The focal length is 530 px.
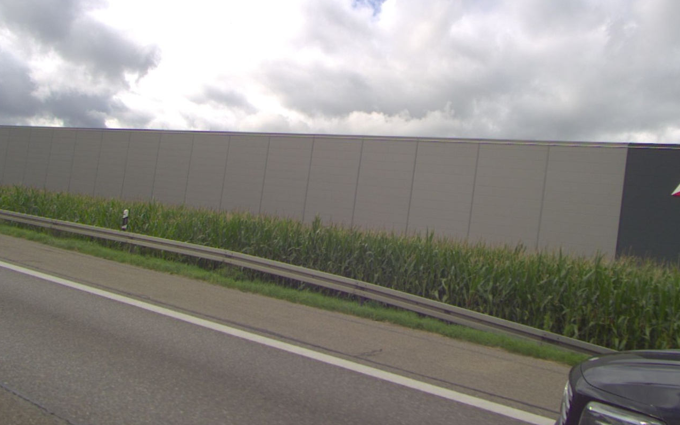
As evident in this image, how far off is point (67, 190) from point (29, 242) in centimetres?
545

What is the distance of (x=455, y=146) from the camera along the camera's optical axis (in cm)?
5993

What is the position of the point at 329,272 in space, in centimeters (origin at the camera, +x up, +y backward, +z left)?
(-160, -1440, 29)

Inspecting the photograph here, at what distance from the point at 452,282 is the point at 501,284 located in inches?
44.6

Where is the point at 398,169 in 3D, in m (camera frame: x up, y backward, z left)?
(4.99, -63.14, -7.07)

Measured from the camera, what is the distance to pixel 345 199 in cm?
6636

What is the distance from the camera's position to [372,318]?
34.0 feet

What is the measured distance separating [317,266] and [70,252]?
6892 mm

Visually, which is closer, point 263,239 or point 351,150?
point 263,239

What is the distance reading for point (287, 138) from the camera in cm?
7197

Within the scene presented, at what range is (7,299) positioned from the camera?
22.7 feet

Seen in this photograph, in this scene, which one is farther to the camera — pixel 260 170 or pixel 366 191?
pixel 260 170

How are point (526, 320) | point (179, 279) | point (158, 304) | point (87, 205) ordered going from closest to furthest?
point (158, 304) → point (526, 320) → point (179, 279) → point (87, 205)

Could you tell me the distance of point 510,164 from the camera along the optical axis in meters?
56.6

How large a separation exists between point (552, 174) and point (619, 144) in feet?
21.7

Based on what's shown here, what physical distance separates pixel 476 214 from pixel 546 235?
756 centimetres

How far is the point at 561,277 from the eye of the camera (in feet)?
42.2

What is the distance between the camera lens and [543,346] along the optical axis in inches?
351

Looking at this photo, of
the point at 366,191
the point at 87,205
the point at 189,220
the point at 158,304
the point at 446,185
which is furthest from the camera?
the point at 366,191

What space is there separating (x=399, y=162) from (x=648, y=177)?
26004mm

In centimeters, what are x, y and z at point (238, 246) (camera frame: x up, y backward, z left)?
(-102, -1624, 313)

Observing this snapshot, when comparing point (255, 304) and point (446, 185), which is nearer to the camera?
point (255, 304)

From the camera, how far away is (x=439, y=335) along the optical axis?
9.47m
